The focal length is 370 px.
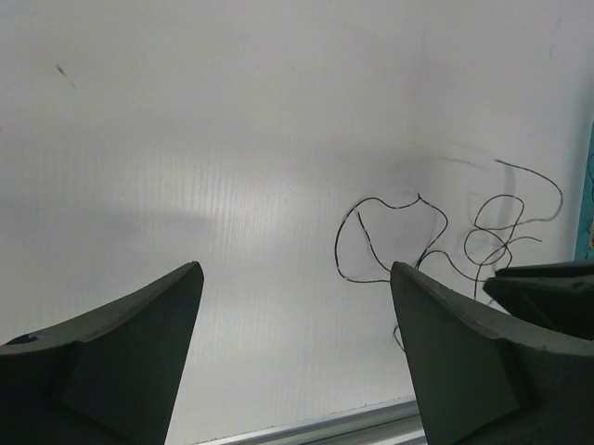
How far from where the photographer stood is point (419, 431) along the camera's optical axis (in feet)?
1.31

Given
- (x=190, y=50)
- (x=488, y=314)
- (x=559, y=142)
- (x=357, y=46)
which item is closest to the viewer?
(x=488, y=314)

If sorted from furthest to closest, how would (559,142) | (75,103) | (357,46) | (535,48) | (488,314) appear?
(559,142)
(535,48)
(357,46)
(75,103)
(488,314)

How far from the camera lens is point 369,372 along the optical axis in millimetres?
362

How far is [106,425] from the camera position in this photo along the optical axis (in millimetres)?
78

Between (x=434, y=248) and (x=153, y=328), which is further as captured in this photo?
(x=434, y=248)

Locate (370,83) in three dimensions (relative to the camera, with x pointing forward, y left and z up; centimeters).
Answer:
(32.7, -7.8, 13.6)

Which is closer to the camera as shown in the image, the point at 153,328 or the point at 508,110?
the point at 153,328

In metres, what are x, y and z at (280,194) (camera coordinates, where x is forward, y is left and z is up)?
(0.303, 0.005, 0.032)

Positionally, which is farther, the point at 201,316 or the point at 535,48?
the point at 535,48

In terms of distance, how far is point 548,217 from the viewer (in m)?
0.45

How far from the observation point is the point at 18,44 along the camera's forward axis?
0.22 m

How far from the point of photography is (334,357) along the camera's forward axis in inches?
13.50

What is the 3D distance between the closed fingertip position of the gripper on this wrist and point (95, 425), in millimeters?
87

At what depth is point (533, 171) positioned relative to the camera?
16.74 inches

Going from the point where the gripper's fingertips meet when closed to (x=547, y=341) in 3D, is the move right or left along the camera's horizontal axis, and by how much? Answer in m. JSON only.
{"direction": "right", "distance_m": 0.052}

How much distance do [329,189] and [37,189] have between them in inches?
8.54

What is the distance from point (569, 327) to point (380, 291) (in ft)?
0.53

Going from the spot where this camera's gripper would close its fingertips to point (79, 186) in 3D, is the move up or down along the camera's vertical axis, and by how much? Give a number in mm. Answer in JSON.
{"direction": "up", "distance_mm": 48}

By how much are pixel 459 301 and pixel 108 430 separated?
0.09m

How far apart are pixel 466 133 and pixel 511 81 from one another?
9.3 cm

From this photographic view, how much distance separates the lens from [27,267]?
23.5cm

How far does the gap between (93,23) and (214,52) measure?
0.08 meters

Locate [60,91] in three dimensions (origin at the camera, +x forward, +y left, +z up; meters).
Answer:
(0.233, 0.145, 0.092)

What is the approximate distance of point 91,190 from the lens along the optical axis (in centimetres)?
24.6

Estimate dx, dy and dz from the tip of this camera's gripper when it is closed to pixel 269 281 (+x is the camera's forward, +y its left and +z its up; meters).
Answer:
(0.157, 0.013, -0.025)

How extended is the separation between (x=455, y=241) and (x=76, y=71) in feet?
1.23
